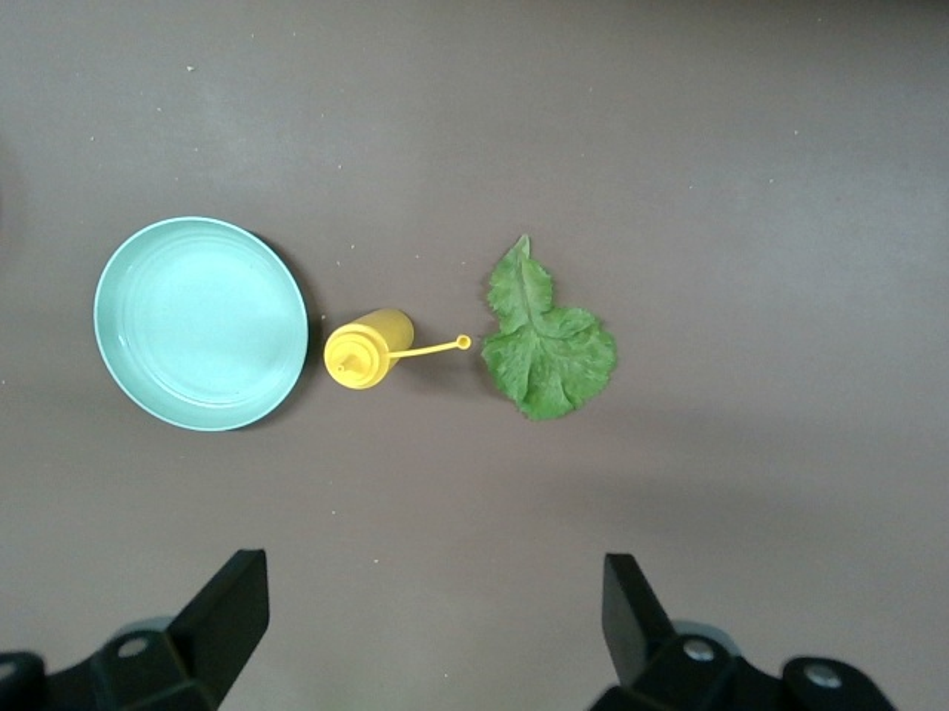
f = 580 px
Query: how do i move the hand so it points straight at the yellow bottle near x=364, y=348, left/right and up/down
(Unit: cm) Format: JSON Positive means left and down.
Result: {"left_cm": 6.5, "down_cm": -3.9}
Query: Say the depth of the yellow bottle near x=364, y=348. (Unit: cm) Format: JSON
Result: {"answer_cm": 39.5}
